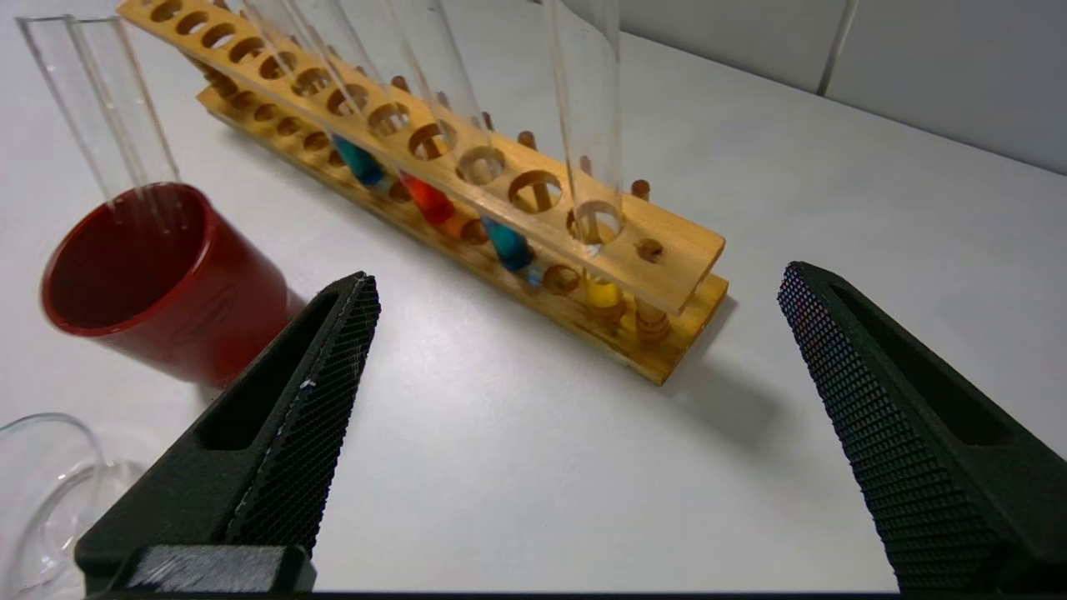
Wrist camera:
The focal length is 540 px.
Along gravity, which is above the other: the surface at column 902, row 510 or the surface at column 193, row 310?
surface at column 902, row 510
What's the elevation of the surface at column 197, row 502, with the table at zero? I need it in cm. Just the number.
19.4
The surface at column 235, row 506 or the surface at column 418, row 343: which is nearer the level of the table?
surface at column 418, row 343
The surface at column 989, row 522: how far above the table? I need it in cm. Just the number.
18.0
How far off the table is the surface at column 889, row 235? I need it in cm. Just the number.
0.0
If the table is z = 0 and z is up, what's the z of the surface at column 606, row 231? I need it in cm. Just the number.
9.1
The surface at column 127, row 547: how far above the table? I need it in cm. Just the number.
19.8
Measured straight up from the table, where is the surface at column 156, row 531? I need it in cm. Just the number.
19.6
